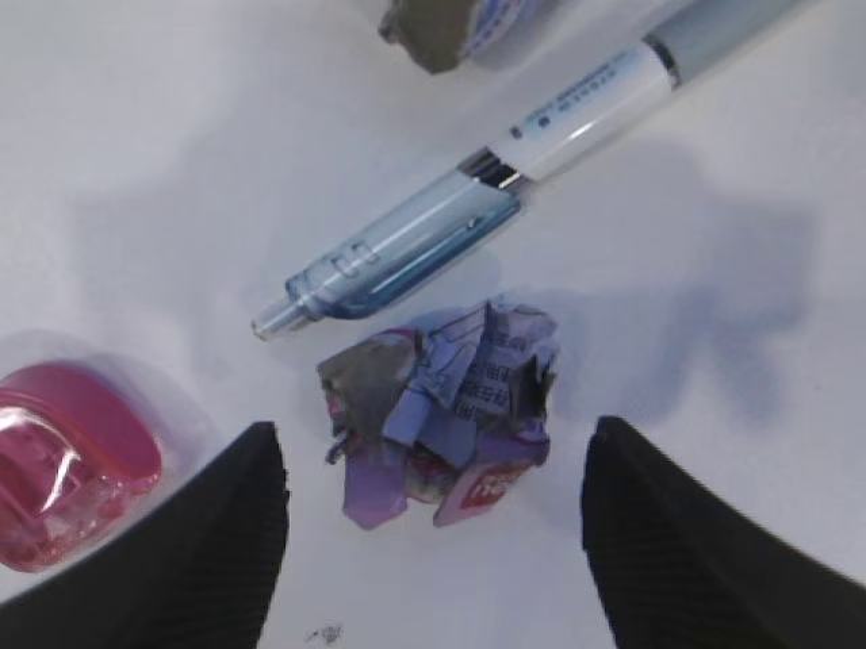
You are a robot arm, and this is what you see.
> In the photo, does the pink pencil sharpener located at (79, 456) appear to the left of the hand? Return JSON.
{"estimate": true}
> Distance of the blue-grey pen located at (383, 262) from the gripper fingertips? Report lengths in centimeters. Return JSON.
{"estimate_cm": 3.6}
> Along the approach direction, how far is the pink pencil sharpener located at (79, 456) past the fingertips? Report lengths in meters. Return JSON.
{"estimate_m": 0.012}
